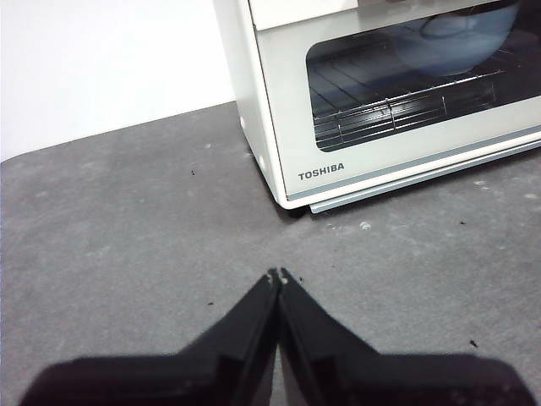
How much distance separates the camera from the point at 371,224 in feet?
1.132

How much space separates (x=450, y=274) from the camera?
11.04 inches

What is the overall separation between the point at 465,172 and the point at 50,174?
1.852 feet

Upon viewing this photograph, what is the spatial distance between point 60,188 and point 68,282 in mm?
231

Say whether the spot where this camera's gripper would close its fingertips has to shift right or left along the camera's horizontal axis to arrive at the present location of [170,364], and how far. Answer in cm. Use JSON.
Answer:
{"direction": "left", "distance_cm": 1.6}

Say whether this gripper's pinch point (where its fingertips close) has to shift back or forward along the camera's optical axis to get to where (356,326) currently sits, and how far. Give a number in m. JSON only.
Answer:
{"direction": "forward", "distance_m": 0.133}

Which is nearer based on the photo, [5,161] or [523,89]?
[523,89]

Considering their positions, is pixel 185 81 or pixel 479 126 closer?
pixel 479 126

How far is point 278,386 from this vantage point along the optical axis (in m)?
0.231

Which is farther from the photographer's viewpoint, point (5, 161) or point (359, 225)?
point (5, 161)

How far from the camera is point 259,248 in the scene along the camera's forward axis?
345 mm

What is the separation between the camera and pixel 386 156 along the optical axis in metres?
0.341

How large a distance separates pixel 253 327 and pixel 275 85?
0.750ft

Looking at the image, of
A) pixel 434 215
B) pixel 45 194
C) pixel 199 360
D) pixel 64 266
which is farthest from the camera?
pixel 45 194

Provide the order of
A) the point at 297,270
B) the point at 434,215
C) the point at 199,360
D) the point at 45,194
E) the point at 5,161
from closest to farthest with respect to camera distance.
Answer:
the point at 199,360 → the point at 297,270 → the point at 434,215 → the point at 45,194 → the point at 5,161

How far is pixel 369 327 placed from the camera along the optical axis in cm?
25.4

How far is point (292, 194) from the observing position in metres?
0.339

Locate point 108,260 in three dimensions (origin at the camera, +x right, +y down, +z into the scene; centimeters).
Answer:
(-16.1, 5.5, 36.8)

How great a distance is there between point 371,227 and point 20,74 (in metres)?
0.613

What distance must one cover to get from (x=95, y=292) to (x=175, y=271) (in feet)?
0.227

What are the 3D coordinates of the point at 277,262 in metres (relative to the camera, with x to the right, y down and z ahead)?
(0.001, 0.050, 0.324)

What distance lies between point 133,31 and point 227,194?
37.9 cm

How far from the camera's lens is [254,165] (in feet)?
1.602

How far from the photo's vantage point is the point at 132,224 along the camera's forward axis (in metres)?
0.418

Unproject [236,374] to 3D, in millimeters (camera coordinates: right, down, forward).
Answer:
(-7, 29, 67)

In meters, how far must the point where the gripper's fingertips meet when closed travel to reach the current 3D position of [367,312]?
0.161

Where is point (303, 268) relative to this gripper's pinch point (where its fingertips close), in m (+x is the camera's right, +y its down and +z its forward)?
(0.020, 0.023, 0.189)
